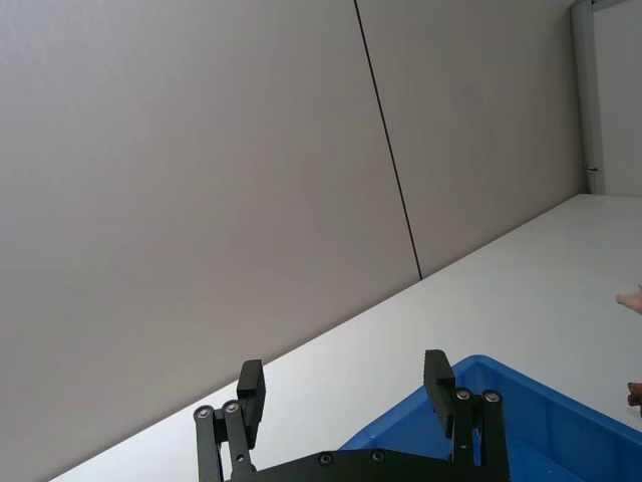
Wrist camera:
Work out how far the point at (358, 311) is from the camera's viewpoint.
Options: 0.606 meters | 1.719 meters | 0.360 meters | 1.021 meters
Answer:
0.606 meters
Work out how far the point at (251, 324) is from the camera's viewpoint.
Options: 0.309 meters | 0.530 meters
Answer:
0.530 meters
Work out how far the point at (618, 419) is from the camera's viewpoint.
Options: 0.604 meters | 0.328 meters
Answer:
0.328 meters
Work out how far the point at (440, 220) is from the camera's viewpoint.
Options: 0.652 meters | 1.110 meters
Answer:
0.652 meters
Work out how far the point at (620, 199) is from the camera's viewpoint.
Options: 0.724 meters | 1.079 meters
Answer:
0.724 meters
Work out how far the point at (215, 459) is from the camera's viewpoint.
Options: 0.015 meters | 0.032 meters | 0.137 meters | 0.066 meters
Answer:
0.137 meters
